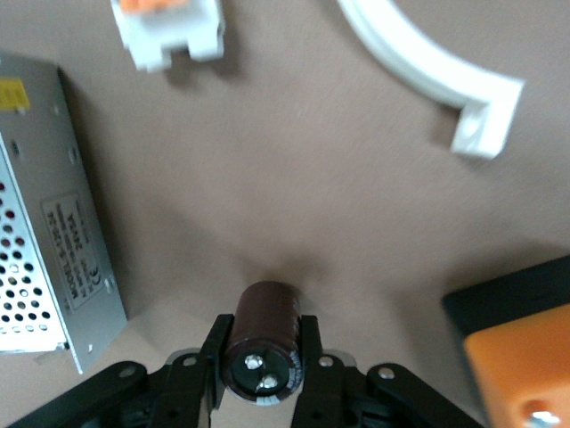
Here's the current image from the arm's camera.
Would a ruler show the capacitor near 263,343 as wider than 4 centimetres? Nope.
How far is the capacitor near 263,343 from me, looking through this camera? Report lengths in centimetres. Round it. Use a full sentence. The capacitor near 263,343 lies at roughly 12 centimetres from the camera.
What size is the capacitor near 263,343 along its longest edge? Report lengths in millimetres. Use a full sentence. At full length, the capacitor near 263,343 measures close to 53 millimetres.
